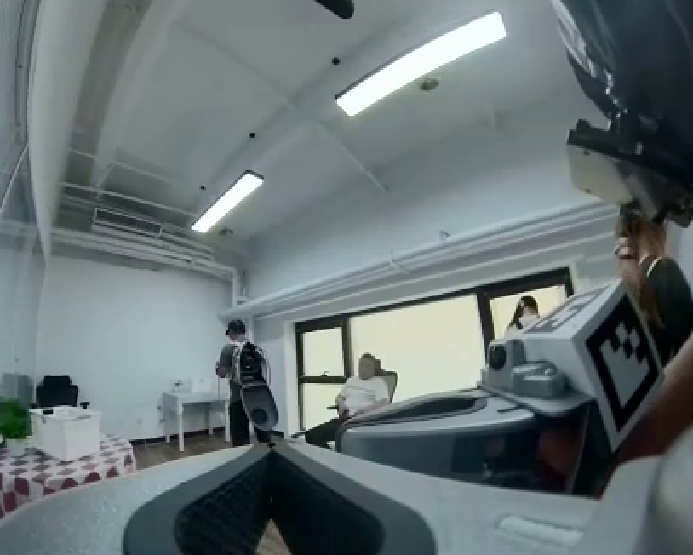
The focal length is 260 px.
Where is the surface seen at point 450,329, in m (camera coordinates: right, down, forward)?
(1.178, 0.550, 2.888)

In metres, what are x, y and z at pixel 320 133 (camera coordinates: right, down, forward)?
(-0.207, -1.525, 2.622)

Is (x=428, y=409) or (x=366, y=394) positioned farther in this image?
(x=366, y=394)

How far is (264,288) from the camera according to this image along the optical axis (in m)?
4.016

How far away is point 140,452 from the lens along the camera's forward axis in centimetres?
208.7

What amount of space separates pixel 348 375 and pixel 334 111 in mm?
3051

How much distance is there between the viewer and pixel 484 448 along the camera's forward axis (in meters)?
0.105

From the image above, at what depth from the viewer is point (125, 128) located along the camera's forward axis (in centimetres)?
184.1

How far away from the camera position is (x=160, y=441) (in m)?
2.533

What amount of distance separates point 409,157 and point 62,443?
3.875 m

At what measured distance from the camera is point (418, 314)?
3126 millimetres

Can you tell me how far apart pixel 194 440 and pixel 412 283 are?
3.702 m

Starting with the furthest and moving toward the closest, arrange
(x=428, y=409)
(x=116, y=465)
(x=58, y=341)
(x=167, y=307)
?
(x=167, y=307)
(x=58, y=341)
(x=116, y=465)
(x=428, y=409)

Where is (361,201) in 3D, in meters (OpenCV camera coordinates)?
(0.210, -0.957, 3.328)

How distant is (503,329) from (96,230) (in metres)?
4.809

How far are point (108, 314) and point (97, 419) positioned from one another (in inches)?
103.85

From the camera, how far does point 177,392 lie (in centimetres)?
283.5

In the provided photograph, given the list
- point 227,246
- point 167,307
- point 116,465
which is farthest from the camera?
point 227,246

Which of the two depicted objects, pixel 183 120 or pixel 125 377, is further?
pixel 125 377

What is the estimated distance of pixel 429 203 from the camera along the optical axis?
2.861 metres

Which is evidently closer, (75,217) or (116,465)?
(116,465)

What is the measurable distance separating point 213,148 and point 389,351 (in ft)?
10.361

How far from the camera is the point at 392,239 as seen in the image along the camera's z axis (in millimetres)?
3020
